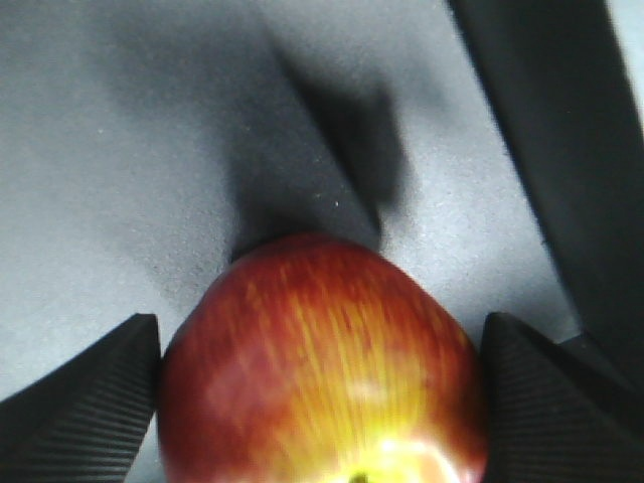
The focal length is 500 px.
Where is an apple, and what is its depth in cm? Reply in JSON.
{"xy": [316, 367], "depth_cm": 9.5}
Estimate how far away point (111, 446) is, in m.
0.094
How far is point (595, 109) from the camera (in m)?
0.097
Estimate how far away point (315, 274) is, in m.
0.107
